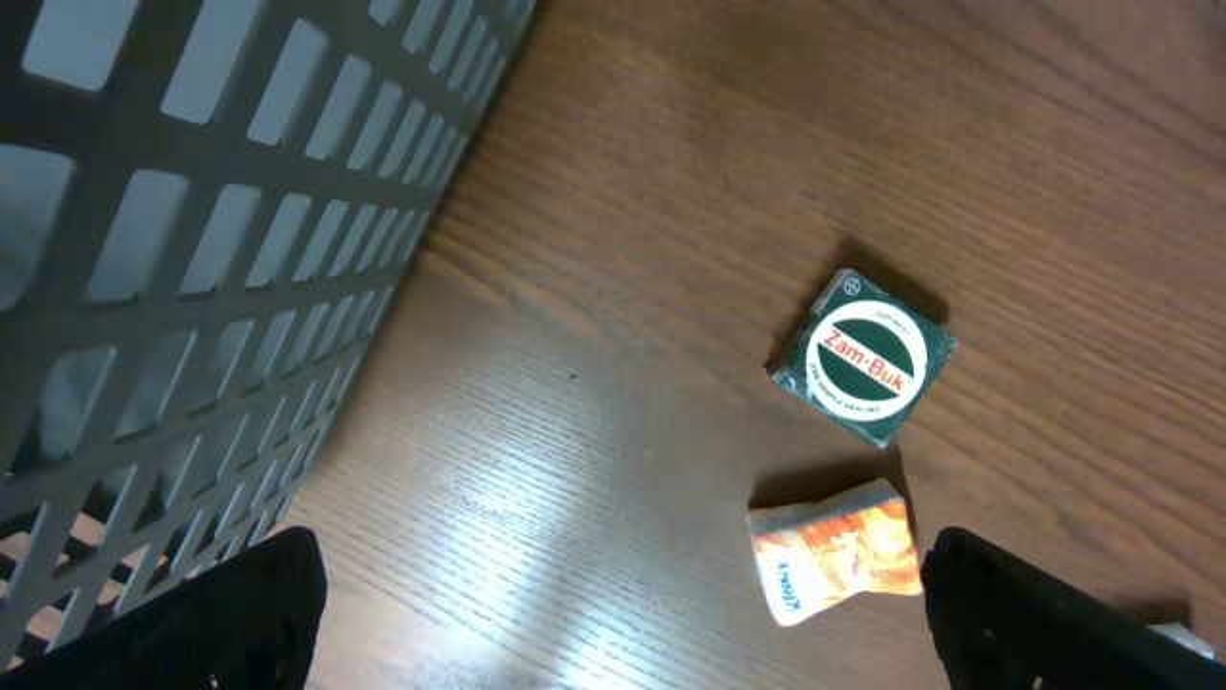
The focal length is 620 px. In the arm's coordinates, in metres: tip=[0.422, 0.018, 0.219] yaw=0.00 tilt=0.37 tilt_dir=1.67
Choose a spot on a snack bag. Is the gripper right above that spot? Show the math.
Snack bag: pixel (832, 545)
Where the gripper would land: (632, 372)
Offset right in the picture ~ 0.094 m
Offset up in the picture ~ -0.075 m
Picture right, in the arm's axes = (cos(yaw), sin(yaw)) = (cos(0.00), sin(0.00)) = (1.000, 0.000)
Picture up, in the arm's axes = (-sin(yaw), cos(yaw)) = (0.000, 1.000)
Move = offset right * picture right + offset up * picture up = 0.094 * (1.000, 0.000) + (-0.075) * (0.000, 1.000) = (0.094, -0.075) m
Target = tip + move = (0.422, 0.018) + (0.094, -0.075) = (0.516, -0.057) m
Length of the move = sqrt(0.094**2 + (-0.075)**2) = 0.120 m
Lined up (within 0.02 m)? 0.120 >= 0.02, so no
